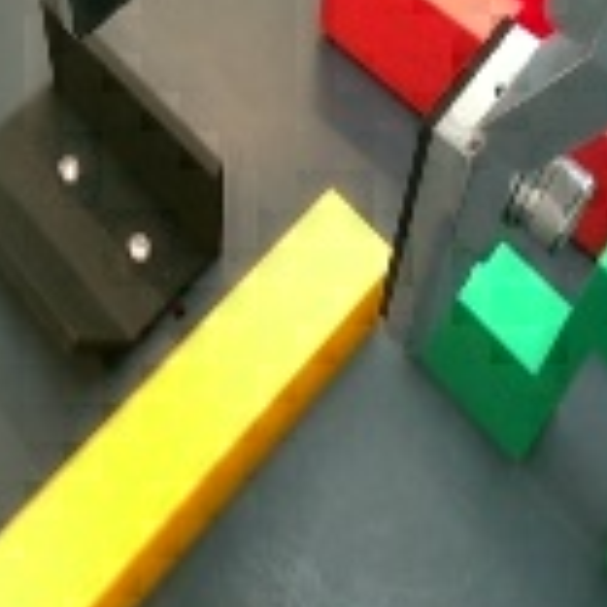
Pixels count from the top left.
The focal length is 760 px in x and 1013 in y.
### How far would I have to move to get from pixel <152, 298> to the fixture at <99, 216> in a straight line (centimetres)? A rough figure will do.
4 cm

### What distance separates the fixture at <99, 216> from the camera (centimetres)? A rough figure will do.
35 cm

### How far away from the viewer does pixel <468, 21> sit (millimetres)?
361 mm

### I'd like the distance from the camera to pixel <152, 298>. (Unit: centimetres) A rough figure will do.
33 cm

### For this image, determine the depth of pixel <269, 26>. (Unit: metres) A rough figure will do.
0.43 m

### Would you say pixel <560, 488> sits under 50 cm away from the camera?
Yep

